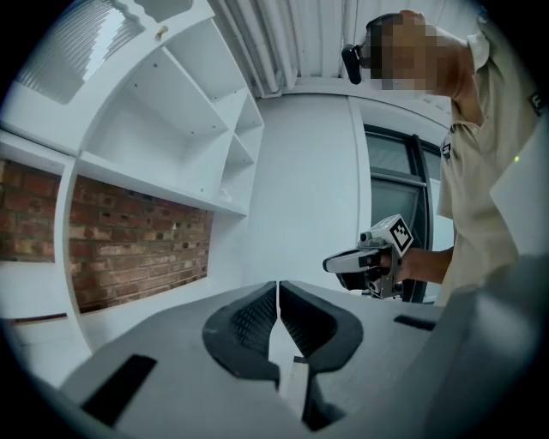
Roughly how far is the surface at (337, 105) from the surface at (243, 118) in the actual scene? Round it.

Approx. 108 cm.

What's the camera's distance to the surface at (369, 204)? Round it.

Approx. 88 cm.

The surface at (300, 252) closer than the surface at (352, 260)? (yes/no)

No.

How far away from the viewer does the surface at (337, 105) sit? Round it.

Approx. 103 cm.

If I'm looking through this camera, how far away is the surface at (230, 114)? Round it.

Approx. 48 cm.

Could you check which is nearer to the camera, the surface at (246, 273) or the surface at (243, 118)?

The surface at (243, 118).

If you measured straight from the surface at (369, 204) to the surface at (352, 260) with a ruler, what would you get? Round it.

Approx. 93 cm.

